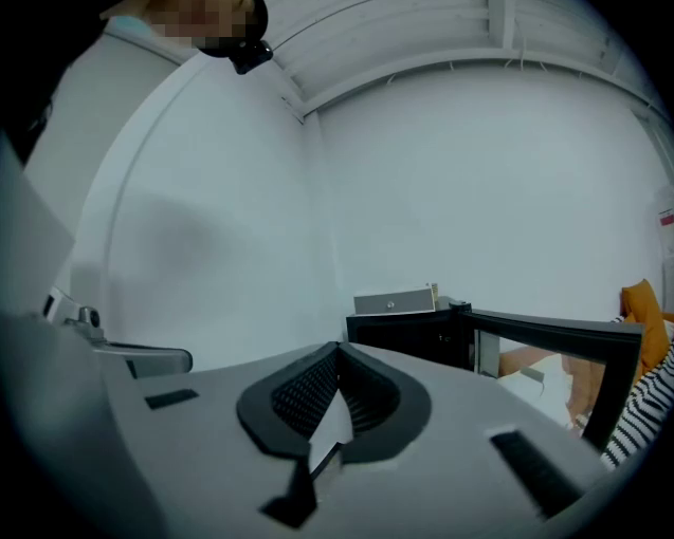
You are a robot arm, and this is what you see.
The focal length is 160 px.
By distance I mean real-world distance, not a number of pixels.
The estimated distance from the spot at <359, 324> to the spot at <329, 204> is 0.798 m.
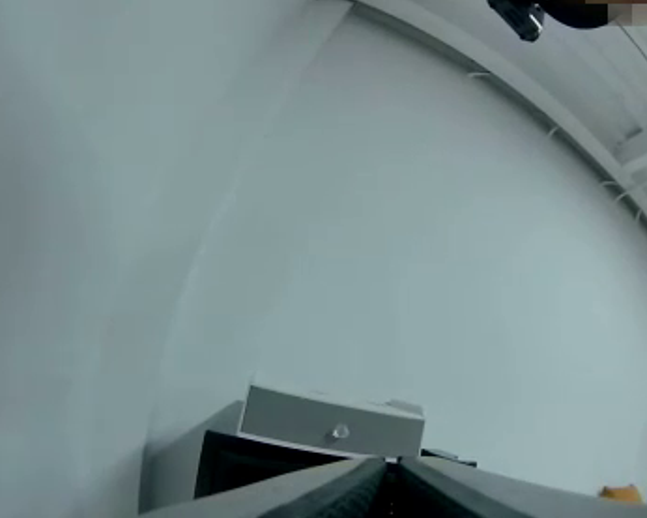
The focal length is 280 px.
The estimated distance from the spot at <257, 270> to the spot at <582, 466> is 1.471 m.
